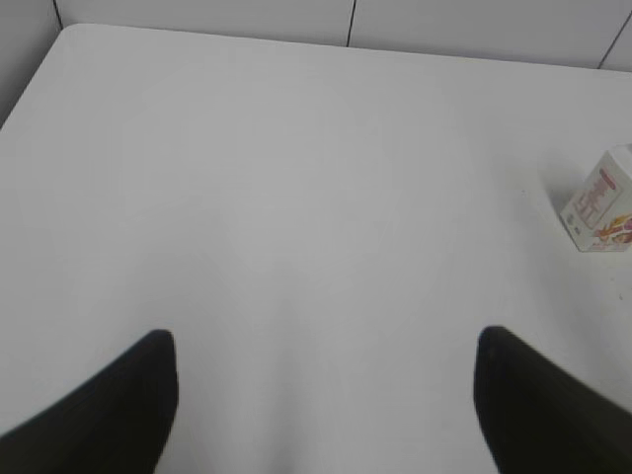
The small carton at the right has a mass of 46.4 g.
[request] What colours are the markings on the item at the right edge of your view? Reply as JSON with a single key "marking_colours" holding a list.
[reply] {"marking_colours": ["pink", "orange"]}
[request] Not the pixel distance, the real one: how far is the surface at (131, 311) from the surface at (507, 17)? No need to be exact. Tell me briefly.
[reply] ~62 cm
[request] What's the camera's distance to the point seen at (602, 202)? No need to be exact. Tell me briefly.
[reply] I'd estimate 45 cm.
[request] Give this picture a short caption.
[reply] A gripper hovers over a nearly bare white surface.
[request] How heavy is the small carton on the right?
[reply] 46.4 g
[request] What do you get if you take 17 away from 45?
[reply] Taking 17 away from 45 leaves 28.
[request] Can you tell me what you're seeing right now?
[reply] I see a mostly empty white surface with a small printed carton partly in view at the right edge, and two dark, blurry gripper fingers at the bottom.
